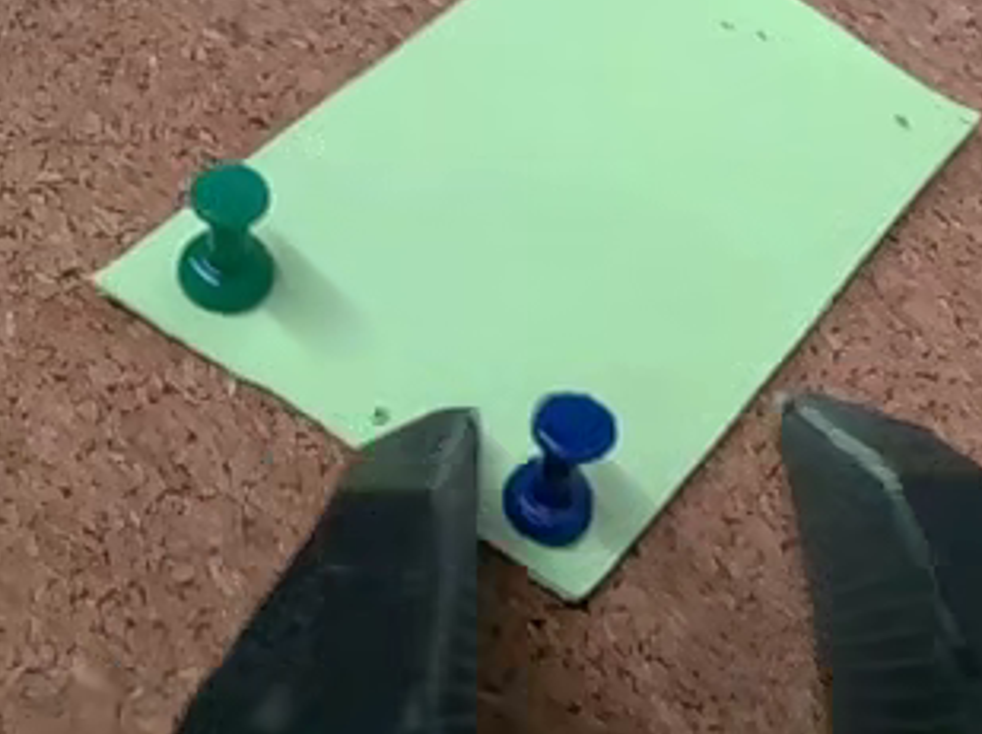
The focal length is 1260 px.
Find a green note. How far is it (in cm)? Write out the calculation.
Pixel: (608, 185)
Opposite edges: (372, 66), (761, 384)
Span in the image = sqrt((761 - 372)^2 + (384 - 66)^2) = 502 px
Real span: about 5.2 cm
Distance = focal length * real span / span in the image = 1260 * 5.2 / 502 = 13.1 cm
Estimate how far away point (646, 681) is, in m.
0.10
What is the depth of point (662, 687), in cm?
9.8
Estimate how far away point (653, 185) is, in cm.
12.7
